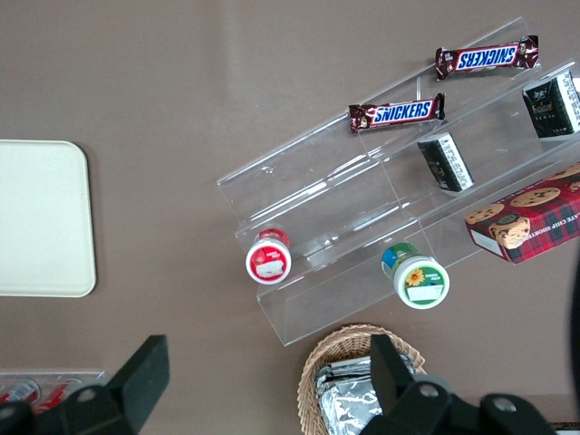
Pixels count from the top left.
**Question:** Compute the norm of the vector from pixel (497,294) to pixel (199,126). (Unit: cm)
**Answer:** Roughly 56.1cm.

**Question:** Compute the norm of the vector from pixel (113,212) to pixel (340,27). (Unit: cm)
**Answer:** Roughly 45.9cm.

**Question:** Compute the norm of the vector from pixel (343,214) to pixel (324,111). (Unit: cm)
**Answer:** Roughly 16.7cm.

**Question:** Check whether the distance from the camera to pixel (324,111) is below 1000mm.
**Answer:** Yes.

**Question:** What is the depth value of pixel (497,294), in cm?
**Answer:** Roughly 60.8cm.

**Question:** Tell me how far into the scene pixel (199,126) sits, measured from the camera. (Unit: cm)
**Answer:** Roughly 56.4cm.

